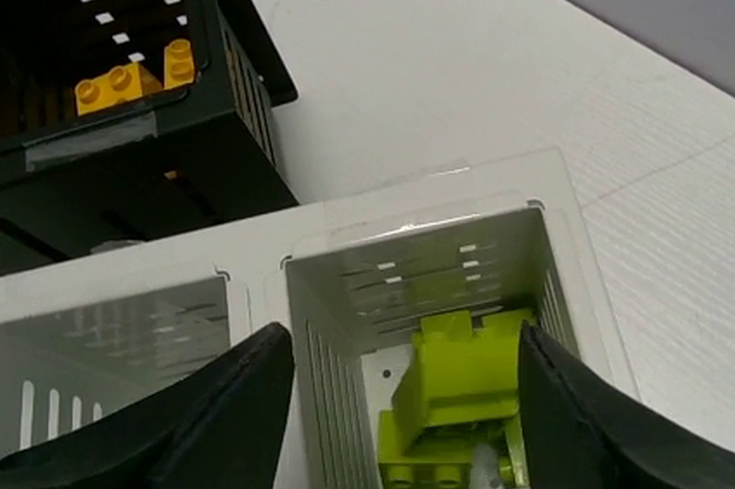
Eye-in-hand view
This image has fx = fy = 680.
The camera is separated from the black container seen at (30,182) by 21.7 cm.
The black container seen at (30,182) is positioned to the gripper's left.
